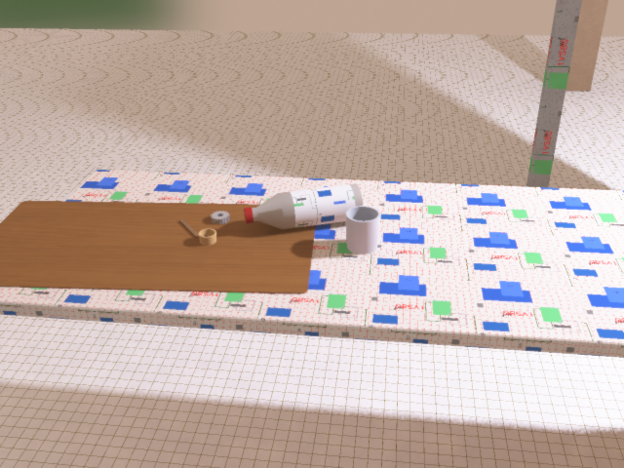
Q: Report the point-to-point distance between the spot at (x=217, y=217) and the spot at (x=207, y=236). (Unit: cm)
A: 6
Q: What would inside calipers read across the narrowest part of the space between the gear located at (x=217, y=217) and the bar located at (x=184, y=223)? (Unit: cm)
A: 4
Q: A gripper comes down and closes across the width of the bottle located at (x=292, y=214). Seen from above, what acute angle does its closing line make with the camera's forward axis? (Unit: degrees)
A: 14
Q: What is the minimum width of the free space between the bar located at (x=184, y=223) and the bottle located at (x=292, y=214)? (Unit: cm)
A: 9
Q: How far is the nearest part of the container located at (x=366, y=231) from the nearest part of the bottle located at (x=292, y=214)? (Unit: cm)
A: 4
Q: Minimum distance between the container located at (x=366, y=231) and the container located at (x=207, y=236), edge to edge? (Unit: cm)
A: 24
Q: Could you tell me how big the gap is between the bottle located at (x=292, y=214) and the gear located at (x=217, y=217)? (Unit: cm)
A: 5
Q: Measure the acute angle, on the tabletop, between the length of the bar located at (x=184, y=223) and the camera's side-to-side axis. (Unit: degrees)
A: 57
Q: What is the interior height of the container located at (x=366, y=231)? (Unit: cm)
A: 6
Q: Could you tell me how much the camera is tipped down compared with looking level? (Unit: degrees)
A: 30
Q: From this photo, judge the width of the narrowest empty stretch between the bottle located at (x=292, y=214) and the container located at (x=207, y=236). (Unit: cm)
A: 6
